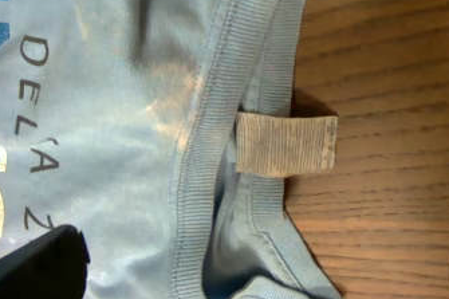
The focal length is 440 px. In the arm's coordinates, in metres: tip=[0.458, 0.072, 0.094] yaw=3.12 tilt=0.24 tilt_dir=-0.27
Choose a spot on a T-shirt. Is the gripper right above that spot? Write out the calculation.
T-shirt: at (65, 46)
Spot straight below the gripper: (327, 91)
Gap right in the picture ≈ -0.104 m
Gap up in the picture ≈ 0.020 m
Picture right, in the arm's axes = (cos(yaw), sin(yaw)) = (cos(3.12), sin(3.12)) = (-1.000, 0.022)
Picture up, in the arm's axes = (-sin(yaw), cos(yaw)) = (-0.022, -1.000)
Move = gap right · picture right + gap up · picture up = -0.104 · (-1.000, 0.022) + 0.020 · (-0.022, -1.000) = (0.104, -0.022) m
New position = tip + move = (0.458, 0.072) + (0.104, -0.022) = (0.562, 0.050) m
Distance to move = √(0.104² + (-0.022)²) = 0.106 m
Lined up (within 0.02 m)? 0.106 ≥ 0.02, so no
